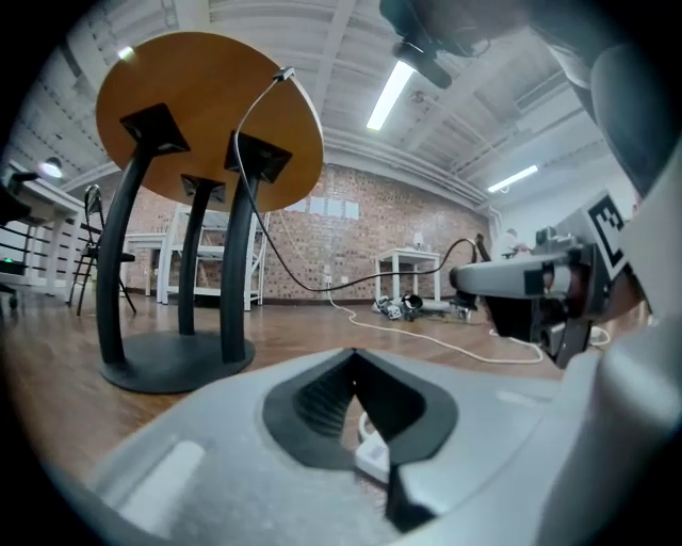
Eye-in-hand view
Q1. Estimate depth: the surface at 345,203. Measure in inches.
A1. 84.5 in

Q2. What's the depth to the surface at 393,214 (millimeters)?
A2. 2362 mm

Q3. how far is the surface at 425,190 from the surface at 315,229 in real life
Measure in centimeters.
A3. 226.6 cm

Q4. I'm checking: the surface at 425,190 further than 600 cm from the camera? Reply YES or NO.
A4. NO

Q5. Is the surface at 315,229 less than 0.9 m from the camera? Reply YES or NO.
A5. NO

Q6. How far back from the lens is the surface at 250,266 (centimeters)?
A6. 129.2 cm

